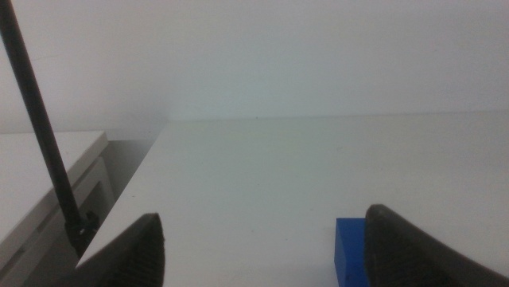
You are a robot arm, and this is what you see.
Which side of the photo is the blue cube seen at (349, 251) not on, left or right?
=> Left.
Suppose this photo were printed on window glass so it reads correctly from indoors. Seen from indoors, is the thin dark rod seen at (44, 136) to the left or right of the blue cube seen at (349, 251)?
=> Left.
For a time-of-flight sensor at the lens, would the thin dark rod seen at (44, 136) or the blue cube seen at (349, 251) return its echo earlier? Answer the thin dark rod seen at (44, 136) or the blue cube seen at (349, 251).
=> The blue cube.
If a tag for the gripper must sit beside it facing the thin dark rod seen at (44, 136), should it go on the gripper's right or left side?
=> Left.
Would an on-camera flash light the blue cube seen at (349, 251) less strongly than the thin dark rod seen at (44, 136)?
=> No.
